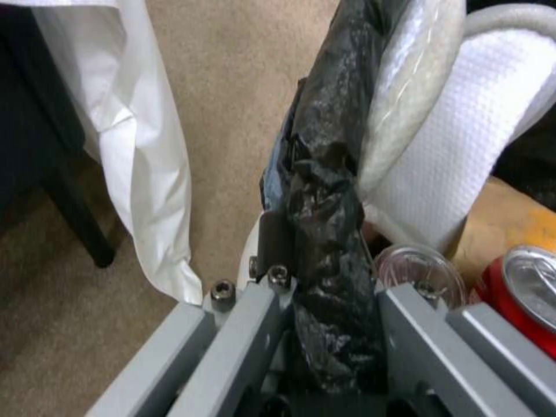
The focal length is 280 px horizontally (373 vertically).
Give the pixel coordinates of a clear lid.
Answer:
(419,272)

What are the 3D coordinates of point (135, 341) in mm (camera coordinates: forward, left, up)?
(376, 188, -136)

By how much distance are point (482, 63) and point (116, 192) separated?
0.994 feet

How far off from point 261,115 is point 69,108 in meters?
0.377

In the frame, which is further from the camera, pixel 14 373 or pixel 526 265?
pixel 14 373

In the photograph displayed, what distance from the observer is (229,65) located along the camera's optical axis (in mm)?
612

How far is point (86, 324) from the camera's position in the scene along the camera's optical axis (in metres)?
0.371

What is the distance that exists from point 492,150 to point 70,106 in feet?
0.994

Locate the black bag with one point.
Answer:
(327,233)

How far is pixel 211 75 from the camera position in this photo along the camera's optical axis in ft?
1.945

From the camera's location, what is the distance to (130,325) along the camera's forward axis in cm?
38.1

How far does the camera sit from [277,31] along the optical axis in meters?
0.686

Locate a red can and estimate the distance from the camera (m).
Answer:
[523, 291], 0.135 m

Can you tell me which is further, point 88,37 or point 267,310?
point 88,37

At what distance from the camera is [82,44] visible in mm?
204

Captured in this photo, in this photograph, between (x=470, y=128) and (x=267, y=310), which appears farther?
(x=470, y=128)

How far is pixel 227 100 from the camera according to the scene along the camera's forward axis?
574 millimetres

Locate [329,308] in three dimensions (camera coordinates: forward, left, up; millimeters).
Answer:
(88, -17, -24)

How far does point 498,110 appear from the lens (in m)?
0.148

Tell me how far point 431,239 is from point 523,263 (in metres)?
0.051
